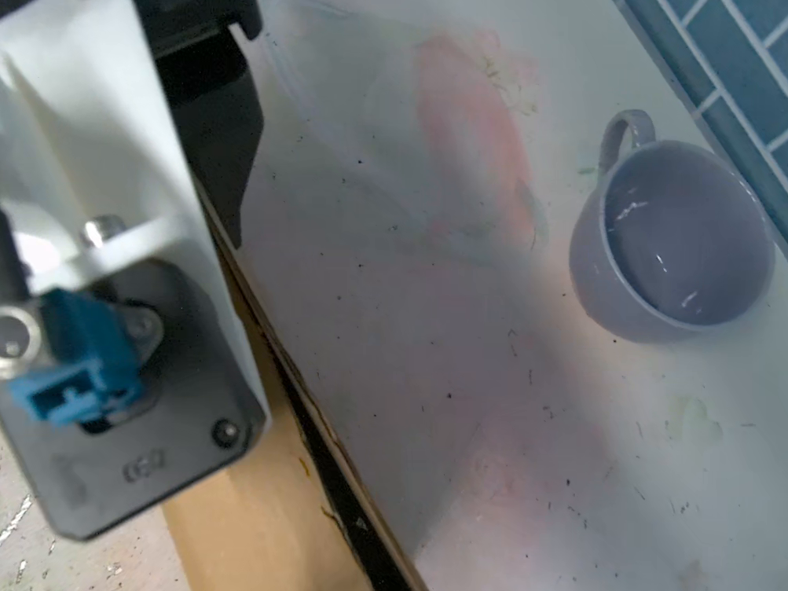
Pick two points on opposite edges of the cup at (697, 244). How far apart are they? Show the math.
Real size ≈ 12.9 cm
Endpoints: (584, 209), (773, 268)
Size in the image = sqrt((773 - 584)^2 + (268 - 209)^2) = 198 px
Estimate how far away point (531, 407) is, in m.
0.368
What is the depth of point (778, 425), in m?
0.400
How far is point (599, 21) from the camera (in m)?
0.473
